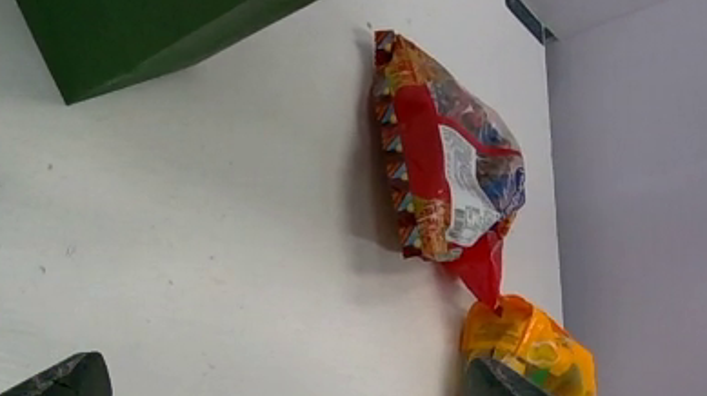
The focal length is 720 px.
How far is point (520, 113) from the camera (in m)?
0.860
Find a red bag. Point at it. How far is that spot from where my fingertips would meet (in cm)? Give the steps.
Where the fingertips would meet: at (282, 370), depth ≈ 14.9 cm
Red bag: at (453, 155), depth ≈ 56.6 cm
Forward = object depth − fingertip depth = 56.6 − 14.9 = 41.7 cm
Right of the fingertips ≈ 12.1 cm
Down from the fingertips ≈ -12.4 cm
Distance = √(forward² + right² + down²) = √(41.7² + 12.1² + (-12.4)²) = 45.2 cm
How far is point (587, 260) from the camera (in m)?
0.916
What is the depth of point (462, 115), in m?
0.599
